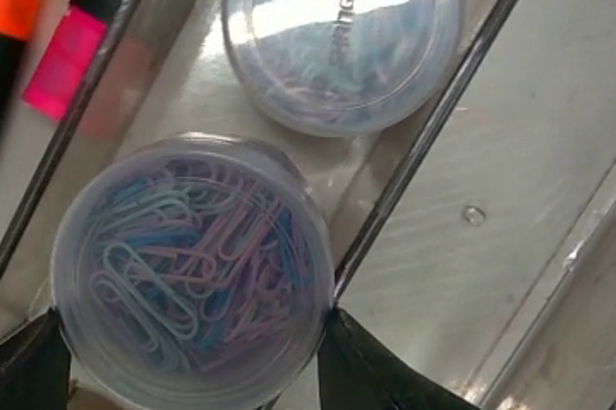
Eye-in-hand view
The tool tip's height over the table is 86 millimetres.
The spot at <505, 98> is 0 millimetres above the table.
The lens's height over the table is 230 millimetres.
